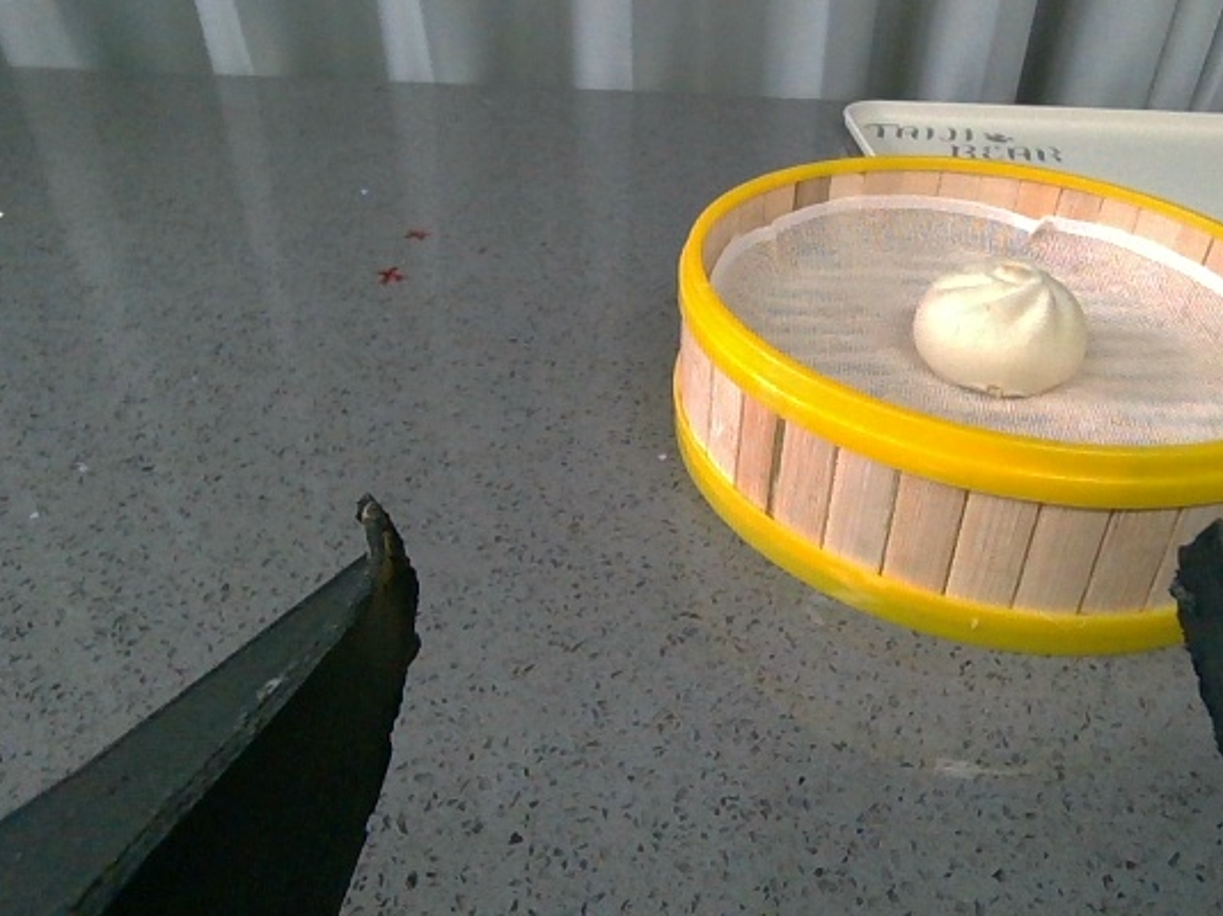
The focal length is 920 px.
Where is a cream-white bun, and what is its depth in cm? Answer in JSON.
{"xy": [999, 330], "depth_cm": 30.2}
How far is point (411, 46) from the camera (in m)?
0.70
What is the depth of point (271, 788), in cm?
7.2
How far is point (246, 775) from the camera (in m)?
0.07
